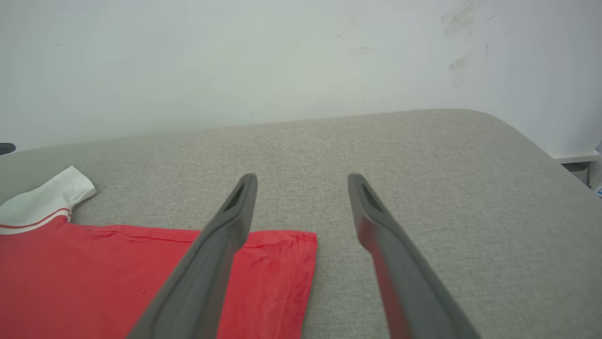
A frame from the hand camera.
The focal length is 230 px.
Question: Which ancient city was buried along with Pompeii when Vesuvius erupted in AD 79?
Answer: Herculaneum

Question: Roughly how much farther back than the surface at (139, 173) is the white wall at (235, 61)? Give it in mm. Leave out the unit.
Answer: 176

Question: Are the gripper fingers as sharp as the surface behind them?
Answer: No, the gripper fingers look blurrier than the surface behind them.

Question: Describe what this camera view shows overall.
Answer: Two dark gripper fingers reach over a grey surface that has a rounded far corner. A red cloth lies on the left, with some white fabric beside it. A pale wall with a few faint smudges stands behind the surface.

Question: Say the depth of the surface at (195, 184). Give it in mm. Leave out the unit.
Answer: 284

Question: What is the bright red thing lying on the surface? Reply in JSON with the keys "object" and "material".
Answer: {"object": "piece of red cloth", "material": "fabric"}

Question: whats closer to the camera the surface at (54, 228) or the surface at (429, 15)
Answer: surface at (54, 228)

